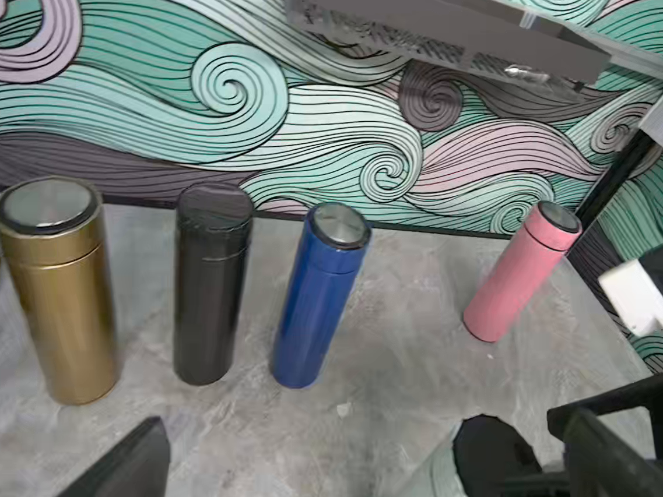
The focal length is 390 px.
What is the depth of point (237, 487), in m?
0.381
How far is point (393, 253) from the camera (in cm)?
69.8
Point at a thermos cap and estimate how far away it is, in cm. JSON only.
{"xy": [341, 229], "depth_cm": 35.6}
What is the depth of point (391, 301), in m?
0.614
